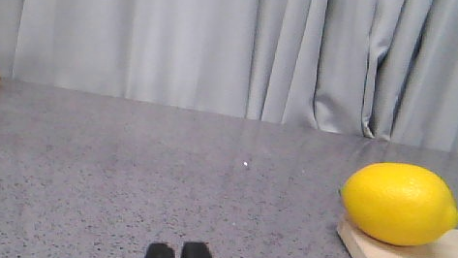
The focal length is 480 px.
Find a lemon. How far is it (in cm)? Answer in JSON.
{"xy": [401, 204], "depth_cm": 37.1}
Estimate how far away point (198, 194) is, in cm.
48.0
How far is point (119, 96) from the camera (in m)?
0.77
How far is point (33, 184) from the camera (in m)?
0.45
